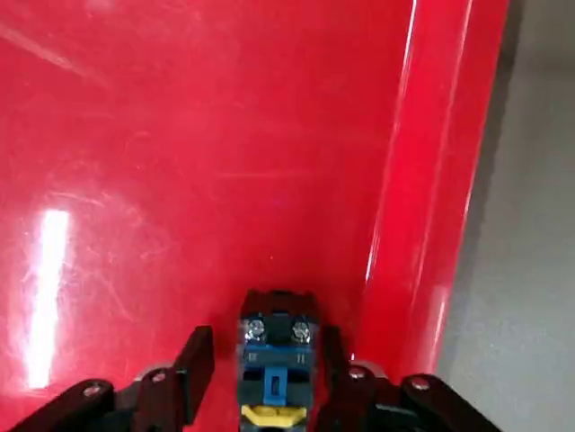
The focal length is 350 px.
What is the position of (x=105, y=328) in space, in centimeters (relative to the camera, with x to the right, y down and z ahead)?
(-8.4, 5.1, 15.9)

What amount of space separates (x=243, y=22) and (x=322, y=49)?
3.6 cm

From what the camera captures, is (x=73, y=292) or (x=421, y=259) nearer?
(x=421, y=259)

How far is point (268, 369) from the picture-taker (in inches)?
4.93

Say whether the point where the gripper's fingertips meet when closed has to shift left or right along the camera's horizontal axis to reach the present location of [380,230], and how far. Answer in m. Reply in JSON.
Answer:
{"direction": "right", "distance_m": 0.049}

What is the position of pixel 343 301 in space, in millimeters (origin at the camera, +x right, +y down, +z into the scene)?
(25, 38, 158)

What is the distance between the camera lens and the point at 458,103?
0.404ft

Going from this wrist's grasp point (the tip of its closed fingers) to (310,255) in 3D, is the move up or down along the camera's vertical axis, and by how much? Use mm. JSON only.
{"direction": "up", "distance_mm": 38}

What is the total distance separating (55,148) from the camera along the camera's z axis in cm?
15.3

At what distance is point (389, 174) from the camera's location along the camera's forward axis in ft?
0.50

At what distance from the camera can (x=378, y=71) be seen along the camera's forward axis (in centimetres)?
15.0

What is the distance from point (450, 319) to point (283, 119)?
0.12m

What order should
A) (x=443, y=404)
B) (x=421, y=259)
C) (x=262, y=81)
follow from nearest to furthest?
(x=443, y=404)
(x=421, y=259)
(x=262, y=81)

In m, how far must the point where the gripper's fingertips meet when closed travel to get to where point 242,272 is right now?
0.03

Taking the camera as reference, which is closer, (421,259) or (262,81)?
(421,259)

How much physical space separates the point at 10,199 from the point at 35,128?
0.03 metres

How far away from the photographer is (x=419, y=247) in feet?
0.43

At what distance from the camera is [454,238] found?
0.13 m

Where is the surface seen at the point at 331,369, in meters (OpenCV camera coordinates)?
(0.014, 0.049, 0.112)

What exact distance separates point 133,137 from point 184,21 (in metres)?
0.06

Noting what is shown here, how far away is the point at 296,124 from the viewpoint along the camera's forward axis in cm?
15.2

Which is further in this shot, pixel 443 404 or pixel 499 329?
pixel 499 329

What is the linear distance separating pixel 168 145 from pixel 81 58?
0.05m

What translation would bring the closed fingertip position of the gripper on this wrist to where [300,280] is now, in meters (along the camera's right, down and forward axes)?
(0.014, -0.026, 0.001)

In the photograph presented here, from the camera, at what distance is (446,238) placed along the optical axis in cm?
12.7

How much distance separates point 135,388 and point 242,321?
40 millimetres

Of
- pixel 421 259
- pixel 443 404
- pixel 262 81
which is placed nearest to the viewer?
pixel 443 404
